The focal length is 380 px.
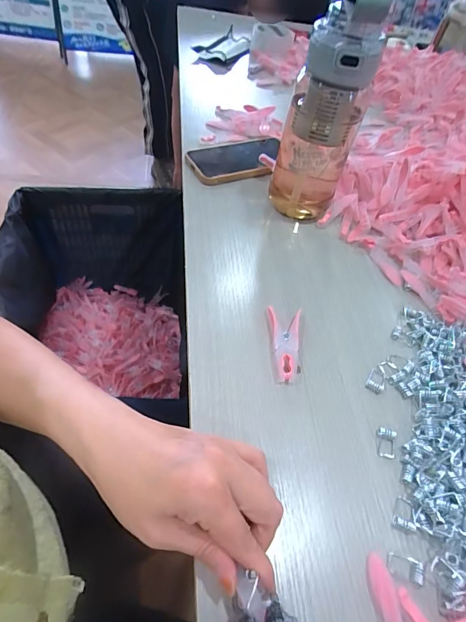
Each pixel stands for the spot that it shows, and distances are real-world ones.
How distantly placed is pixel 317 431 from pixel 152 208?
0.867m

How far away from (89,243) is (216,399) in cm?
98.0

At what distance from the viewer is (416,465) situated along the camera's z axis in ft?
0.967

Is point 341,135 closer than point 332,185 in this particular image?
Yes

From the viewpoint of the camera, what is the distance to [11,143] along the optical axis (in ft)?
5.957

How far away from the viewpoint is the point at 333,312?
0.394 m

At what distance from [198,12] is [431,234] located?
94.7 cm

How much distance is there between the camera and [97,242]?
3.790ft

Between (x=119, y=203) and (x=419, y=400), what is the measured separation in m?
0.929

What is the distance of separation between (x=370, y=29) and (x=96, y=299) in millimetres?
1026

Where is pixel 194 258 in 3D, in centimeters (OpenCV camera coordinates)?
(-4.3, -5.8, 41.4)

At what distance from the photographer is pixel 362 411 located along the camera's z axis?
32.7 cm

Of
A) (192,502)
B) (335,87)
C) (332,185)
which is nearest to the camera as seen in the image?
(192,502)

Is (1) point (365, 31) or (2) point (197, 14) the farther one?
(2) point (197, 14)

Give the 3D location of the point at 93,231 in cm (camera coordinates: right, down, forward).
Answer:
(-42.0, -23.8, 112.9)

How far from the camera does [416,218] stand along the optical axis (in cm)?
46.9

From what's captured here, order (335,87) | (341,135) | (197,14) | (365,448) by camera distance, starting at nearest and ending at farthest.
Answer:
(365,448) → (335,87) → (341,135) → (197,14)

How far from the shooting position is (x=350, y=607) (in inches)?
9.51

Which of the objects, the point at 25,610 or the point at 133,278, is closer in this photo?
the point at 25,610

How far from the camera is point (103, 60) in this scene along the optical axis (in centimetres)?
235.1

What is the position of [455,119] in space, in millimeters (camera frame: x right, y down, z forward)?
(379, -325, 647)

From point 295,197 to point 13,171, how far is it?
1.670 m

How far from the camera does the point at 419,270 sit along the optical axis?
435 millimetres
